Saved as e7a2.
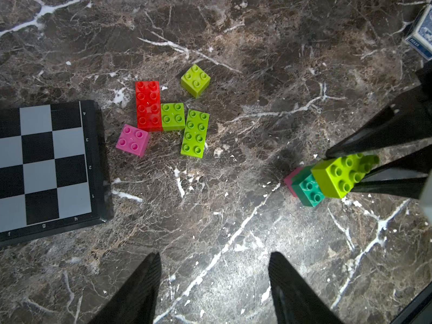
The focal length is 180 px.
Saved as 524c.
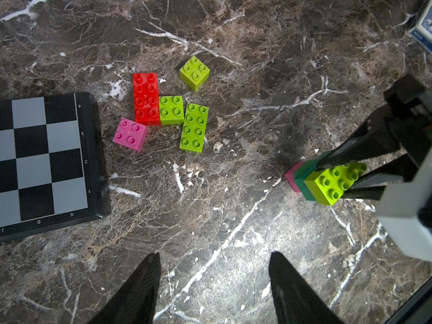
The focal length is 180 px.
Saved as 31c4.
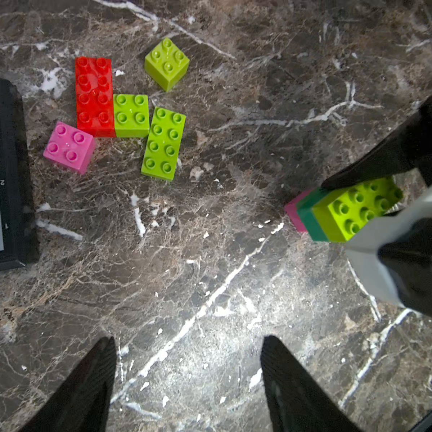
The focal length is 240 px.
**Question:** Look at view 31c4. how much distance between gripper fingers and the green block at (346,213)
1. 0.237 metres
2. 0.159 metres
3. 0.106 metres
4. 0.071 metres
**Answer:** 2.

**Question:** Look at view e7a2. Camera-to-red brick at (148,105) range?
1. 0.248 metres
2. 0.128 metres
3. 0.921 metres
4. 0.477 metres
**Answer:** 1.

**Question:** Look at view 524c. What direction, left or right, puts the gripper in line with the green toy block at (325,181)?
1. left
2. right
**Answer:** 2.

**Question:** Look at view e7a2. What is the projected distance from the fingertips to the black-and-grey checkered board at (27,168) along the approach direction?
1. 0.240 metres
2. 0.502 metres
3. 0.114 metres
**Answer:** 3.

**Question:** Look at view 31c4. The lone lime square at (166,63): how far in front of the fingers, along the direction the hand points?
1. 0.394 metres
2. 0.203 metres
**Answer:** 2.

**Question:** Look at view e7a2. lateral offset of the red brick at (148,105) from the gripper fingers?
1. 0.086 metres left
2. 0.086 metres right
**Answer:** 1.

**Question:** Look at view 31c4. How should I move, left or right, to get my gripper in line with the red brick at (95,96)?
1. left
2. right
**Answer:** 1.

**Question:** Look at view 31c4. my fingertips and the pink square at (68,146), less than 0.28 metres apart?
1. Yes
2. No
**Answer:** 1.

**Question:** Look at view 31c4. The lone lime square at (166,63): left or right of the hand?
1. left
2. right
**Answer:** 1.

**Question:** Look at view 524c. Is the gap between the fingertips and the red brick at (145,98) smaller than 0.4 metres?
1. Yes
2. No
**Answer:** 1.

